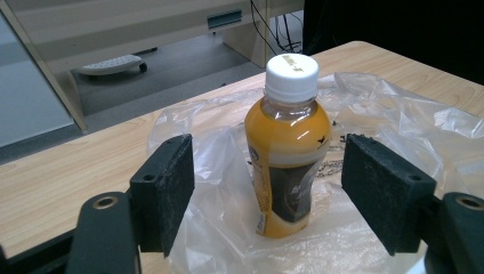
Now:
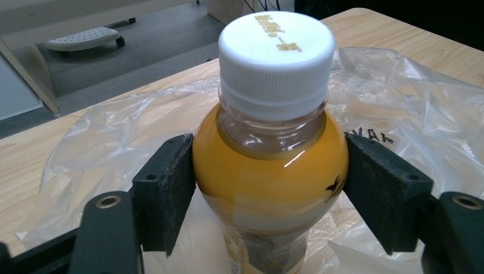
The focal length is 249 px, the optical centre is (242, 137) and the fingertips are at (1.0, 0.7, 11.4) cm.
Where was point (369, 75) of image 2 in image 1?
[356, 92]
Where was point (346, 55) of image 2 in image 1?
[340, 77]
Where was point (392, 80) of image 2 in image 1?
[373, 95]
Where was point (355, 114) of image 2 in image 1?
[351, 124]
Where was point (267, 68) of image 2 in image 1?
[288, 78]
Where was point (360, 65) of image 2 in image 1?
[350, 85]
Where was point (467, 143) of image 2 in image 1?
[428, 140]
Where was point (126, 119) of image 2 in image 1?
[186, 118]
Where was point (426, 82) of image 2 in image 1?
[398, 97]
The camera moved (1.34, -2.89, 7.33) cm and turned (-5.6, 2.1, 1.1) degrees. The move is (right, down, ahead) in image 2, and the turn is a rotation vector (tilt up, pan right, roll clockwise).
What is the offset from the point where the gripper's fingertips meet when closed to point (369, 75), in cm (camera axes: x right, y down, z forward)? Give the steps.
In image 1: (356, 92)
Lens distortion: small
Without the rotation = (356, 92) rotated by (5.6, -2.1, -1.1) degrees = (346, 65)
Disparity in x = 346 - 369 = -23 px
Pixels from centre = 346 - 242 = 104 px
Depth = (focal length * move right - pixels from centre * move ahead) / disparity = (249 * 1.34 - 104 * 7.33) / (-23) = (333.66 - 762.32) / (-23) = -428.66 / (-23) = 18.6 cm
Right of the camera = (x - centre x) * depth / focal length = (369 - 242) * 18.6 / 249 = 9.5 cm
Down from the camera = (y - centre y) * depth / focal length = (75 - 137) * 18.6 / 249 = -4.6 cm
From the fingertips = (right, down, depth) - fingertips = (9.5, -4.6, 18.6) - (1.0, 0.7, 11.4) = (8.5, -5.3, 7.2) cm
If I closed now, would that point be between the fingertips? no
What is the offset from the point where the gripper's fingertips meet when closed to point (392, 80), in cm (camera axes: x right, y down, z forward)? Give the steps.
In image 1: (373, 95)
Lens distortion: small
Without the rotation = (373, 95) rotated by (5.6, -2.1, -1.1) degrees = (363, 68)
Disparity in x = 363 - 392 = -29 px
Pixels from centre = 363 - 242 = 121 px
Depth = (focal length * move right - pixels from centre * move ahead) / disparity = (249 * 1.34 - 121 * 7.33) / (-29) = (333.66 - 886.93) / (-29) = -553.27 / (-29) = 19.1 cm
Right of the camera = (x - centre x) * depth / focal length = (392 - 242) * 19.1 / 249 = 11.5 cm
Down from the camera = (y - centre y) * depth / focal length = (80 - 137) * 19.1 / 249 = -4.4 cm
From the fingertips = (right, down, depth) - fingertips = (11.5, -4.4, 19.1) - (1.0, 0.7, 11.4) = (10.5, -5.1, 7.7) cm
If I closed now, would that point be between the fingertips? no
